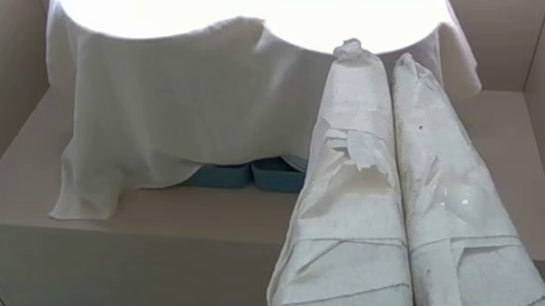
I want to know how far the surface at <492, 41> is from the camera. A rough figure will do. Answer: 0.93 meters, roughly.
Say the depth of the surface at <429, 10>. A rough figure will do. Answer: The surface at <429, 10> sits about 0.71 meters away.
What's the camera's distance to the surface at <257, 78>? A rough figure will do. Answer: Depth: 0.71 meters.
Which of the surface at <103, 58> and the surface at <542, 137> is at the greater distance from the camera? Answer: The surface at <542, 137> is farther.
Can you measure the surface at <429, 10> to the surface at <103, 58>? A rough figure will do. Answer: Approximately 0.40 meters.
